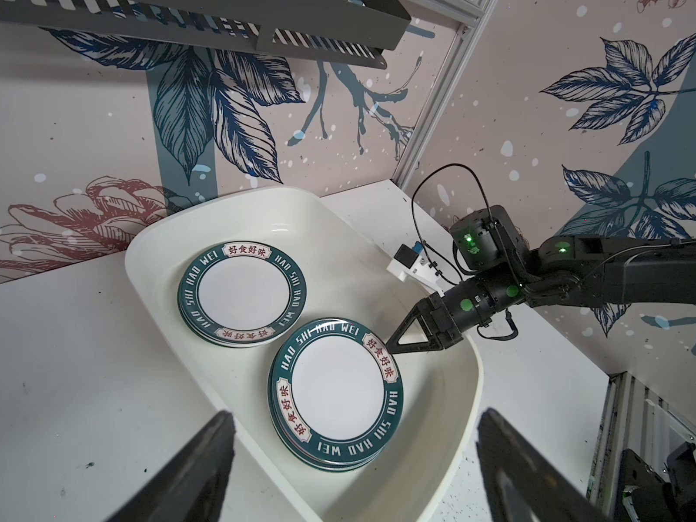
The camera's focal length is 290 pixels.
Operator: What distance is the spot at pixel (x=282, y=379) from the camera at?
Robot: That's 39.3 centimeters.
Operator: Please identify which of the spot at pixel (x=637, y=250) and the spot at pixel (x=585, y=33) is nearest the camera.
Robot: The spot at pixel (x=637, y=250).
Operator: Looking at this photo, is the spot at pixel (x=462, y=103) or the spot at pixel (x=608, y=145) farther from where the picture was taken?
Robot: My answer is the spot at pixel (x=462, y=103).
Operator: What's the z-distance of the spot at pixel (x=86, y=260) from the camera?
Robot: Somewhere near 45.7 centimeters.
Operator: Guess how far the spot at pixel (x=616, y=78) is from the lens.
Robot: 51.6 centimeters.
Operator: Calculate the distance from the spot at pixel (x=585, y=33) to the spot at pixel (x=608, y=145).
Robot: ~19.9 centimeters
